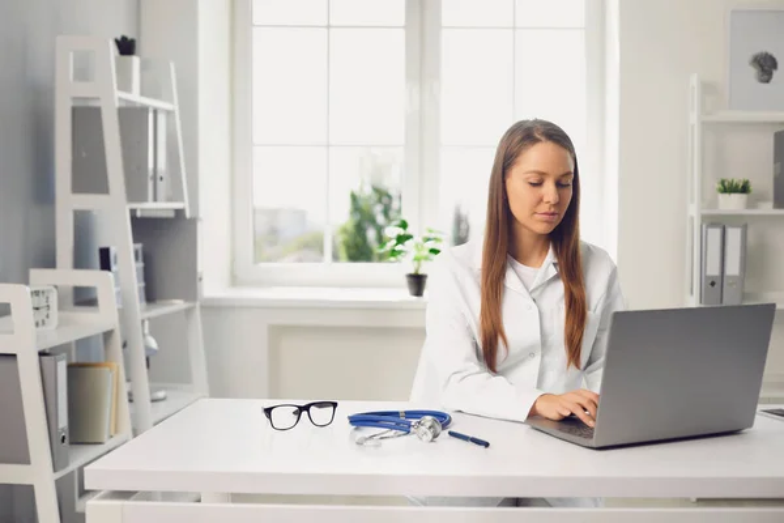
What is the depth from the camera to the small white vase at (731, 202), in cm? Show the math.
Edges: (717, 201), (747, 201)
True size across the line of sight ≈ 10.5 cm
Size in pixels = 747 − 717 = 30 px
Focal length ≈ 1040 px
Depth = focal length × true size / size in pixels = 1040 × 10.5 / 30 = 364.0 cm
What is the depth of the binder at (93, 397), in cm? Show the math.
Edges: (93, 362), (94, 443)
True size across the line of sight ≈ 22.3 cm
Size in pixels = √((94 − 93)² + (443 − 362)²) = 81 px
Depth = focal length × true size / size in pixels = 1040 × 22.3 / 81 = 286.3 cm
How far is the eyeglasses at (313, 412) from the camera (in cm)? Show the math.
Edges: (262, 412), (337, 405)
True size across the line of sight ≈ 14.2 cm
Size in pixels = √((337 − 262)² + (412 − 405)²) = 75 px
Depth = focal length × true size / size in pixels = 1040 × 14.2 / 75 = 196.9 cm
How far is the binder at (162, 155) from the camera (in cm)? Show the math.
Edges: (161, 109), (161, 201)
True size across the line of sight ≈ 29.6 cm
Size in pixels = 201 − 109 = 92 px
Depth = focal length × true size / size in pixels = 1040 × 29.6 / 92 = 334.6 cm
